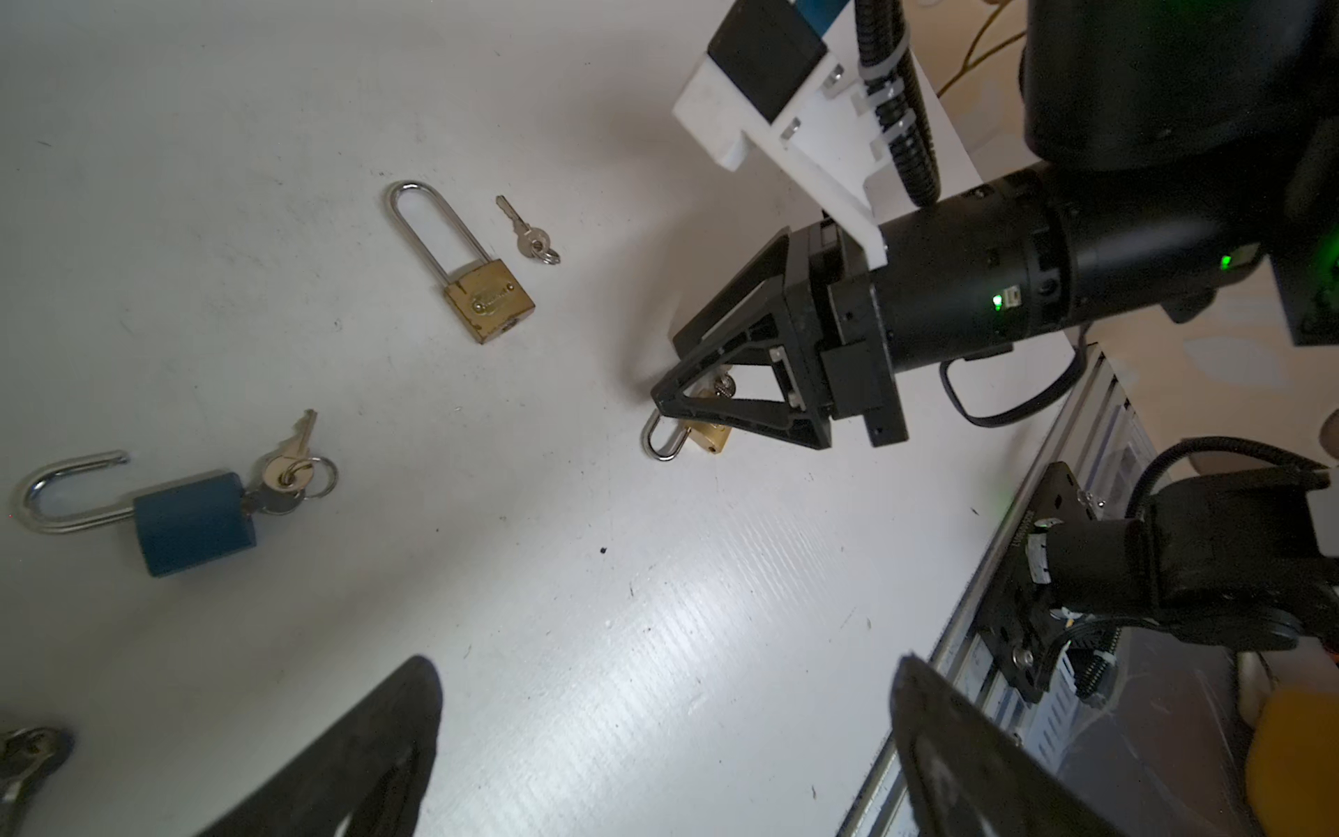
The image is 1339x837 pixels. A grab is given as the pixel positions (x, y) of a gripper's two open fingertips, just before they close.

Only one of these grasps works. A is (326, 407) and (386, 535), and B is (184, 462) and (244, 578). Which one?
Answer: B

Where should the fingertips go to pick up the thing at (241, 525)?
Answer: [[213, 445], [268, 580]]

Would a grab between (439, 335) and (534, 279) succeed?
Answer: Yes

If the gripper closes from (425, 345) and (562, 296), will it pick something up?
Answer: Yes

